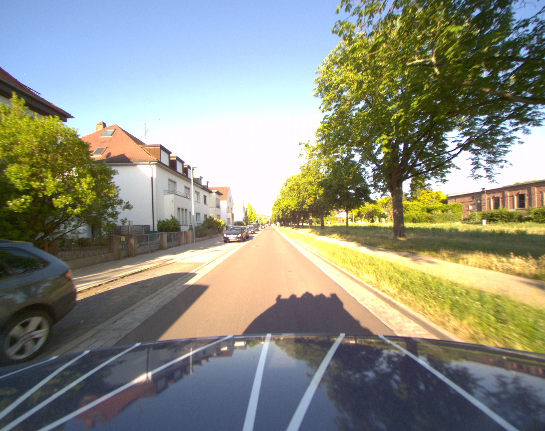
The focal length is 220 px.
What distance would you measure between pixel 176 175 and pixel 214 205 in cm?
1345

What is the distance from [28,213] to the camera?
5.79 metres

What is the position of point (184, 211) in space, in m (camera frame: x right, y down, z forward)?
(-9.49, -0.42, 23.27)

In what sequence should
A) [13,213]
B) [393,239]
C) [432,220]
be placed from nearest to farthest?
[13,213] < [393,239] < [432,220]

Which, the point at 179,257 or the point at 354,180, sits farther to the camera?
the point at 354,180

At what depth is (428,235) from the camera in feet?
56.2

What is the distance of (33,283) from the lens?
2693 millimetres

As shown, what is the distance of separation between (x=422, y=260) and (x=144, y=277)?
10178 millimetres

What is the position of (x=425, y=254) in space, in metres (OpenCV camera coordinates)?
(6.49, 1.66, 9.31)

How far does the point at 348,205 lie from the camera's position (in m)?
20.8

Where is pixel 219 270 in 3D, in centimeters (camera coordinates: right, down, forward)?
(-202, 210, 813)

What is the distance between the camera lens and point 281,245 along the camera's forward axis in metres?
17.1

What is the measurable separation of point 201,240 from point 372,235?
53.4 feet

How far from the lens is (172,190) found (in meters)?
23.2

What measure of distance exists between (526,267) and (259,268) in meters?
7.53

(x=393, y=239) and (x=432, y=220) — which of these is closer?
(x=393, y=239)

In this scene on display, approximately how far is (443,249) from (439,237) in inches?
226

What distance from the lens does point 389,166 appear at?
1261 cm

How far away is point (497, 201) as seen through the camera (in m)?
47.2

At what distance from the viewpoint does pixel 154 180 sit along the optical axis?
19497 mm

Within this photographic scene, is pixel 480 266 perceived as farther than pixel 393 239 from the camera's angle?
No

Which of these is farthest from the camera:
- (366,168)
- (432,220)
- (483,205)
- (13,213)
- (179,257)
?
(483,205)

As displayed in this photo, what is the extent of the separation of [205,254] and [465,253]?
12001 mm
